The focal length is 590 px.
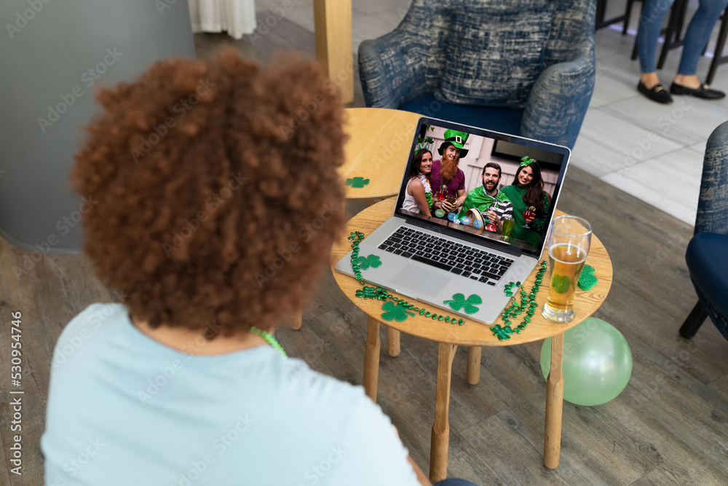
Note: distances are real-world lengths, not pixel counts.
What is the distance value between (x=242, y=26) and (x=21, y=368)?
3360mm

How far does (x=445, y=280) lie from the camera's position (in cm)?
130

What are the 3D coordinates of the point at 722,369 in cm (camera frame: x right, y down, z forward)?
(111, 39, 184)

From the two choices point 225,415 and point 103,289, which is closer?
point 225,415

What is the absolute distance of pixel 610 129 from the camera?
10.6ft

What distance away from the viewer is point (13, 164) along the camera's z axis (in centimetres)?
212

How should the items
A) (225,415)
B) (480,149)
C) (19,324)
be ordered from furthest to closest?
(19,324)
(480,149)
(225,415)

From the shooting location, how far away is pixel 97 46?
193 cm

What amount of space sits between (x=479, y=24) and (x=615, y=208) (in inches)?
38.8

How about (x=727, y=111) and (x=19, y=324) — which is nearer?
(x=19, y=324)

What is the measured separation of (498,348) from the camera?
76.1 inches

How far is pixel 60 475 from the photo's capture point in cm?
65

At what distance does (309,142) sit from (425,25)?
78.4 inches

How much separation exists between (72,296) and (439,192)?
146cm

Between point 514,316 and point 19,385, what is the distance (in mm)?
1484

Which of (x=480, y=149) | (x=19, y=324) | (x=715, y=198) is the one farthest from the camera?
(x=19, y=324)

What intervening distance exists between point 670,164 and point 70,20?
105 inches

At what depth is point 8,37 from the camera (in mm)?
1839

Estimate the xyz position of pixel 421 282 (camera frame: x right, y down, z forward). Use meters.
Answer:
(0.13, 0.09, 1.30)

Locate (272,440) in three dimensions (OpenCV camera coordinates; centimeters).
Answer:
(-9, 19, 58)

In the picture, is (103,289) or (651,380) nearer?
(651,380)

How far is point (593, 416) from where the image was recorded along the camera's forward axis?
1687mm

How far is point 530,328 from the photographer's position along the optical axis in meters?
1.21
